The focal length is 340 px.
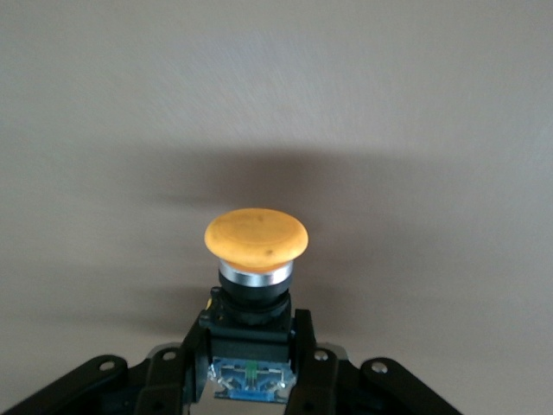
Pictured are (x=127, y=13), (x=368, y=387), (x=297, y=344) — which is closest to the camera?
(x=368, y=387)

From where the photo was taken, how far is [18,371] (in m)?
0.199

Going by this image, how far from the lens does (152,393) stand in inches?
3.63

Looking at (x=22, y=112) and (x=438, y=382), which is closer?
(x=22, y=112)

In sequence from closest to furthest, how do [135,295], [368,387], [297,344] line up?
[368,387] → [297,344] → [135,295]

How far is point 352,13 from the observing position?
0.524ft

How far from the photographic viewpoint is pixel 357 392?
10.5cm

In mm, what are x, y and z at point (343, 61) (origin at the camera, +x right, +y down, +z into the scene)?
(32, -73, 164)

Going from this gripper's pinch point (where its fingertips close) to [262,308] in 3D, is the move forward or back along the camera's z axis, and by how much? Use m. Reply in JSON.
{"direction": "back", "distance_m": 0.034}

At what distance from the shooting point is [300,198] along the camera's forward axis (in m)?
0.178

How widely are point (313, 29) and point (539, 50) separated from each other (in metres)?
0.112

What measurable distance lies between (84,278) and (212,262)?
0.074 m

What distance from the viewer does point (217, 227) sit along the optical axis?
0.421 ft

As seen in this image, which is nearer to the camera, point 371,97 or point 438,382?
point 371,97

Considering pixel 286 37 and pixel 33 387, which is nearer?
pixel 286 37

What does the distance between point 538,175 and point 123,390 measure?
214 millimetres

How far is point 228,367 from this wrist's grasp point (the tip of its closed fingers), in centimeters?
2.8

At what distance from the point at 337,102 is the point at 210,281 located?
4.64 inches

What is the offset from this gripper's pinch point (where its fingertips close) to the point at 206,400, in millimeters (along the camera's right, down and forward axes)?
(-33, 58, 40)

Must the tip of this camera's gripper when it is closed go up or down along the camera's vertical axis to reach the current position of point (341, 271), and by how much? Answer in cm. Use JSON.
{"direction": "up", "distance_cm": 2.5}

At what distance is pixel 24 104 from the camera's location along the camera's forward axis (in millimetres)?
168

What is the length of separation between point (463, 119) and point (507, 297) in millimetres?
106

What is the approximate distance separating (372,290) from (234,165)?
0.340 feet

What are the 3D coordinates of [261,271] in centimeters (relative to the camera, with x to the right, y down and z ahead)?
(-0.6, 2.3, 12.2)

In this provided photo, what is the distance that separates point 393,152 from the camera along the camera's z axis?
173mm

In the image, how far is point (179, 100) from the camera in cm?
16.8

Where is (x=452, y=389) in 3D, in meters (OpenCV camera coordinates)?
(0.106, 0.111, 0.203)
